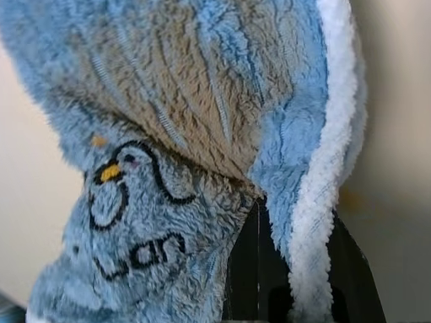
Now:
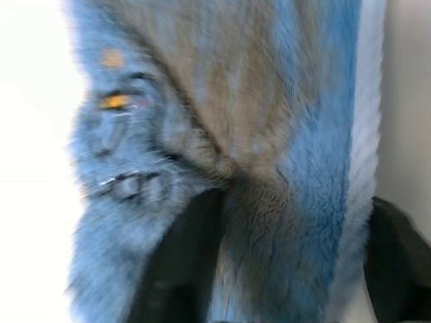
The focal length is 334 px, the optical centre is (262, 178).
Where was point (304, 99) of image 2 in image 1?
moved
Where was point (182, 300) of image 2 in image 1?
on the gripper
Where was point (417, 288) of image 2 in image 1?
on the gripper
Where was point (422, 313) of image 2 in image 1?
on the gripper
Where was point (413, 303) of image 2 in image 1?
on the gripper
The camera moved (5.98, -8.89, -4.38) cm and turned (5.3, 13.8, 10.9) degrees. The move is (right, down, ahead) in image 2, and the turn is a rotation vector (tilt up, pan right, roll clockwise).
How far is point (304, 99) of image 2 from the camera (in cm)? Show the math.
In image 1: it moved, so can't triangulate
Depth: about 13.0 cm
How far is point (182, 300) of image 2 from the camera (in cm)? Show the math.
In image 1: it moves with the camera, so can't triangulate
Depth: about 8.4 cm
